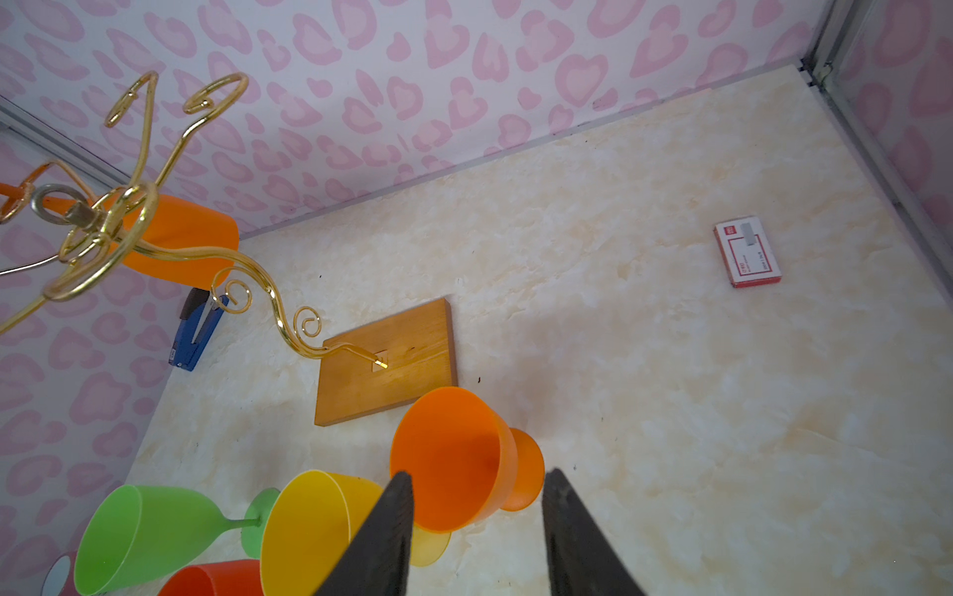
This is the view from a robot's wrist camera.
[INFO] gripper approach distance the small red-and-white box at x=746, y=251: 27.3cm
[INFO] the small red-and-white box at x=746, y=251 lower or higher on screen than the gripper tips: Higher
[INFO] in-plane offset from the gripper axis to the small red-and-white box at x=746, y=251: Right 28.4cm, down 2.5cm
